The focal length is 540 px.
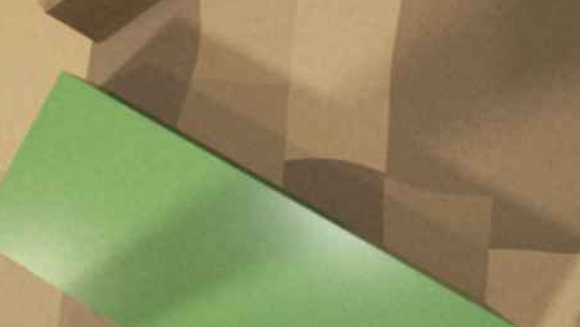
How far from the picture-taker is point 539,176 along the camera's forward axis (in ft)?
0.327

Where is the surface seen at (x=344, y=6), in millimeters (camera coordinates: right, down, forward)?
(10, -29, 101)

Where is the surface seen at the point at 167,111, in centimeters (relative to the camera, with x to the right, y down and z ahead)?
(-2.4, -1.0, 10.2)

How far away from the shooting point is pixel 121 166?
0.085 meters

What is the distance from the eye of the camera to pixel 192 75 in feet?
0.334

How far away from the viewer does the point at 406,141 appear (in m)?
0.100

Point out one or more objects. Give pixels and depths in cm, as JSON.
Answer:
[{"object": "block", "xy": [220, 255], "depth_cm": 8.4}]

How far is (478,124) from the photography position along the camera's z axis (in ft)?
0.328

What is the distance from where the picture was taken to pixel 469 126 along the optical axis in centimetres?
10.0

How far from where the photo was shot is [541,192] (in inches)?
3.92

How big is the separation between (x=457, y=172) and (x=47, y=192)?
72 mm

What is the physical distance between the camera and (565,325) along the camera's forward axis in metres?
0.099
